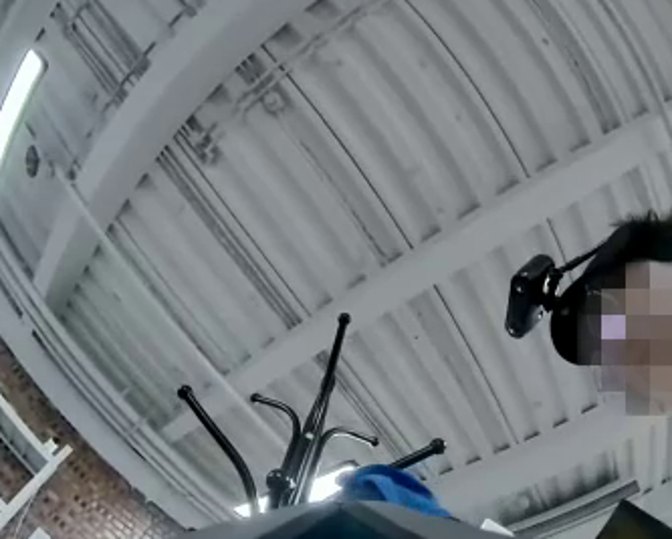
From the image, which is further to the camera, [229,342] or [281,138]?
[229,342]

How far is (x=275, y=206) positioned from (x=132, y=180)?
3.352ft

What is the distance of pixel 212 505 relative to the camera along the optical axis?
2049 millimetres

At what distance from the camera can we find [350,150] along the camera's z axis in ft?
5.569

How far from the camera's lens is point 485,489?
1744 mm

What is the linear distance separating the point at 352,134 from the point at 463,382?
1682mm

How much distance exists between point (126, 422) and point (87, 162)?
196.6 centimetres

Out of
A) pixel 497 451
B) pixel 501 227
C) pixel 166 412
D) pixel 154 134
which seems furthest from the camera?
pixel 166 412

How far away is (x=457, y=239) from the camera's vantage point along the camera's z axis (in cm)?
144.1

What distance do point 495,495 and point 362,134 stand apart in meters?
2.567

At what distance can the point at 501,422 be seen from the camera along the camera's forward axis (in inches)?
73.35

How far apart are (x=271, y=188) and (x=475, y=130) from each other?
45.98 inches

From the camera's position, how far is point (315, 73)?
1.633 m

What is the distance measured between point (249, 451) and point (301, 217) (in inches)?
81.90

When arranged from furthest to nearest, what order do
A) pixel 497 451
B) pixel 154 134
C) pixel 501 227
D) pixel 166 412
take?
pixel 166 412 > pixel 497 451 > pixel 154 134 > pixel 501 227

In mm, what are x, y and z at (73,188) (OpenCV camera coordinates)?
(-1634, -602, 1628)

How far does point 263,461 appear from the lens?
234.8 cm

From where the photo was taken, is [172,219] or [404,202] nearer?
[404,202]

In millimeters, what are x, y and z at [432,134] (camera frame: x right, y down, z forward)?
(506, -740, 1602)

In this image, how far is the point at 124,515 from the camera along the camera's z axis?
65.23 inches

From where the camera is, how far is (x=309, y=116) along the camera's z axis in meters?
1.689

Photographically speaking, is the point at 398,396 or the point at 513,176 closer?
the point at 513,176

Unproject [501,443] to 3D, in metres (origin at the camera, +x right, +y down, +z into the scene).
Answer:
(1.296, 1.272, 1.897)
